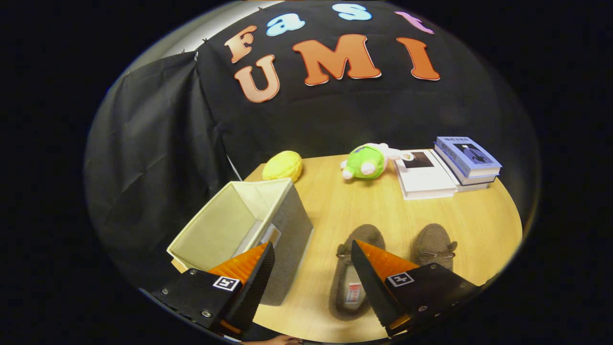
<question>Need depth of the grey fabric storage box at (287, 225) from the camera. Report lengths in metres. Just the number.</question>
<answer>0.26</answer>
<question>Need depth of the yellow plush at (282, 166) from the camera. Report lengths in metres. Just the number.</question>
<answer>0.56</answer>
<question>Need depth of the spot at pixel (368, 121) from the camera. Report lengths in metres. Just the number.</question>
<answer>0.65</answer>
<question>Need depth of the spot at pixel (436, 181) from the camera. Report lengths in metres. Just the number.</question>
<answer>0.34</answer>
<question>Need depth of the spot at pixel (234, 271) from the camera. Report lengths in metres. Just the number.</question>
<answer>0.08</answer>
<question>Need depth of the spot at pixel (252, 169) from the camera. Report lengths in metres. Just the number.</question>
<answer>1.05</answer>
